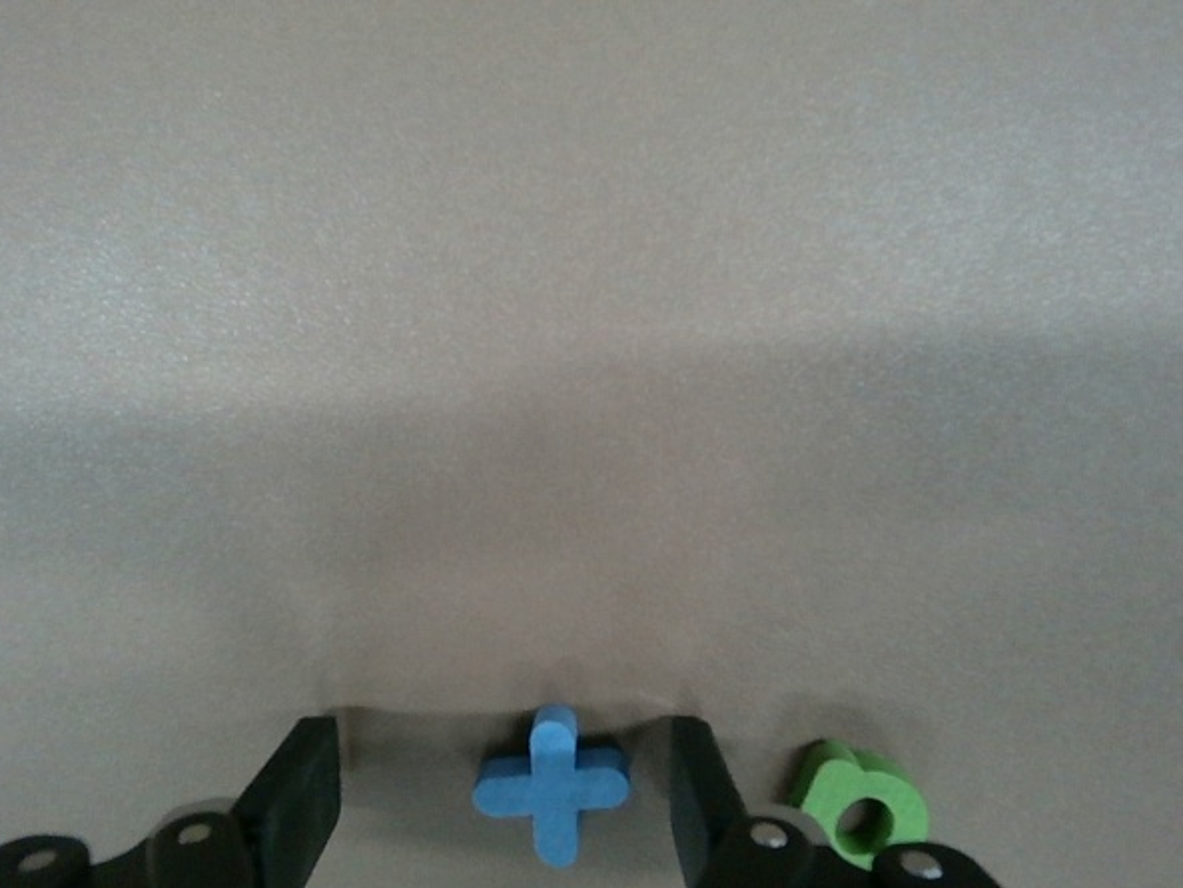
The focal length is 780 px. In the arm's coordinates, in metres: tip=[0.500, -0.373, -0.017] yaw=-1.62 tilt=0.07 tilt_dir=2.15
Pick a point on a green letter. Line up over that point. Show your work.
Green letter: pixel (860, 807)
Going straight down, the gripper lands at: (502, 779)
Gap right in the image ≈ 0.072 m
Gap up in the image ≈ 0.001 m
Image right, in the arm's axes = (cos(yaw), sin(yaw)) = (cos(-1.62), sin(-1.62)) = (-0.049, -0.999)
Image up, in the arm's axes = (-sin(yaw), cos(yaw)) = (0.999, -0.049)
Move = gap right × image right + gap up × image up = 0.072 × (-0.049, -0.999) + 0.001 × (0.999, -0.049) = (-0.003, -0.072) m
Target = tip + move = (0.500, -0.373) + (-0.003, -0.072) = (0.497, -0.445) m
Length of the move = √((-0.003)² + (-0.072)²) = 0.072 m
Already lined up (within 0.02 m)? 0.072 ≥ 0.02, so no
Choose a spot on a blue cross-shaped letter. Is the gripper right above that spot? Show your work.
Blue cross-shaped letter: pixel (549, 785)
Going straight down, the gripper lands at: (502, 779)
Gap right in the image ≈ 0.012 m
Gap up in the image ≈ 0.008 m
Image right, in the arm's axes = (cos(yaw), sin(yaw)) = (cos(-1.62), sin(-1.62)) = (-0.049, -0.999)
Image up, in the arm's axes = (-sin(yaw), cos(yaw)) = (0.999, -0.049)
Move = gap right × image right + gap up × image up = 0.012 × (-0.049, -0.999) + 0.008 × (0.999, -0.049) = (0.007, -0.012) m
Target = tip + move = (0.500, -0.373) + (0.007, -0.012) = (0.507, -0.385) m
Length of the move = √(0.007² + (-0.012)²) = 0.014 m
Lined up (within 0.02 m)? 0.014 < 0.02, so yes
